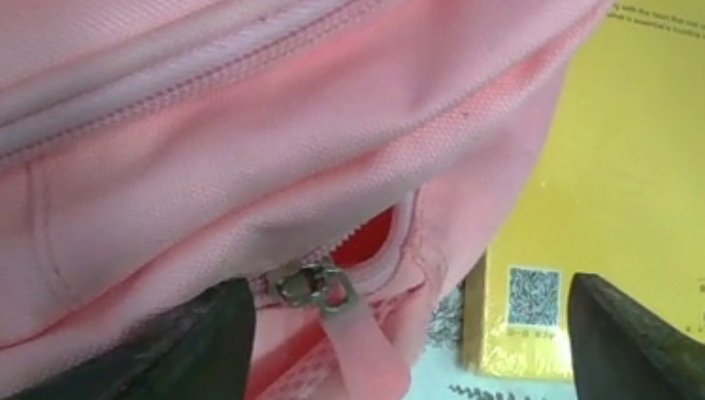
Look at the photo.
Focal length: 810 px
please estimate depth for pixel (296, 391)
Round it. 16 centimeters
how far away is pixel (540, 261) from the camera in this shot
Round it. 26 centimeters
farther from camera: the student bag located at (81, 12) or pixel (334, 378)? pixel (334, 378)
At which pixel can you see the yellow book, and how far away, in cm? (694, 106), 29 centimeters
